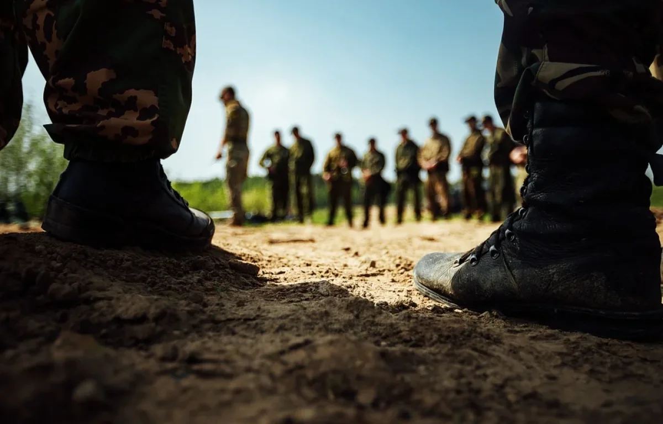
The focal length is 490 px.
In terms of distance to the camera, between the boot sole seen at (112, 229) and point (617, 157) the larger belongs to the boot sole seen at (112, 229).
The distance from the boot sole seen at (112, 229) to the black combat boot seen at (125, 208) is 4.2 cm.
Seen from the camera, of point (604, 239) and the black combat boot seen at (125, 208) the further one is the black combat boot seen at (125, 208).
Point (551, 318) appears at a camera distance of 67.9 cm.
Along the camera's viewing axis, point (159, 247) is 87.9 cm out.
